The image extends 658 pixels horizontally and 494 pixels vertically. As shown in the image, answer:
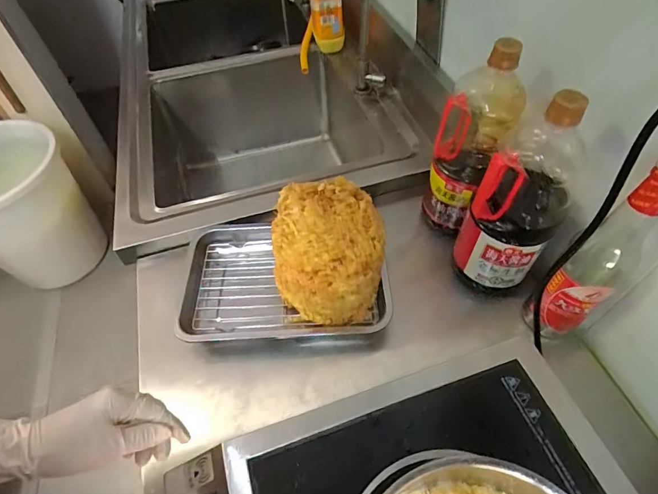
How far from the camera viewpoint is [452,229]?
2.162ft

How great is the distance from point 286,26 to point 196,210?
1.083 m

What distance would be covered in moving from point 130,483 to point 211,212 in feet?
2.914

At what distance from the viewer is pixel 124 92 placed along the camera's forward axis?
0.835 metres

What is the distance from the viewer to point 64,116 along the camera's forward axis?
5.121 ft

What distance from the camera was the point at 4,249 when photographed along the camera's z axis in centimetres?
133.8

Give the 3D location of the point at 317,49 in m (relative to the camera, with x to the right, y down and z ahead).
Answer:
(-0.032, -0.546, 1.103)

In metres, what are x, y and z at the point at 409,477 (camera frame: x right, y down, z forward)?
(0.057, 0.162, 0.281)

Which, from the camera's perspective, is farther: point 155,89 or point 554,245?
point 155,89

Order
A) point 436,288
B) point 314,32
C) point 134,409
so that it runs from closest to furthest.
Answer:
1. point 134,409
2. point 436,288
3. point 314,32

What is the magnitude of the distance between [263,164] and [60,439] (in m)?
1.036

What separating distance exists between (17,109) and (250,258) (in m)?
1.397

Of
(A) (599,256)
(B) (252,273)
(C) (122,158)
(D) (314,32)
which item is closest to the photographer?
(A) (599,256)

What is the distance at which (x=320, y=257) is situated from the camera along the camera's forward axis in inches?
18.32

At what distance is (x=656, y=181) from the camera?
360 mm

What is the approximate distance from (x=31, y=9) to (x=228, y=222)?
7.542 ft

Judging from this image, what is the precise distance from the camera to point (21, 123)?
1.480m

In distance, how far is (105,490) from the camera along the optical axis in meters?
1.091

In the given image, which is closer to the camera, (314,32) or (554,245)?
(554,245)

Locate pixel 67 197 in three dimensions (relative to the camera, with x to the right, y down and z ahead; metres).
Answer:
(-0.931, -0.177, 1.415)

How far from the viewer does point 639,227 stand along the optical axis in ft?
1.339

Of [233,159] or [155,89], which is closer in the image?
[155,89]
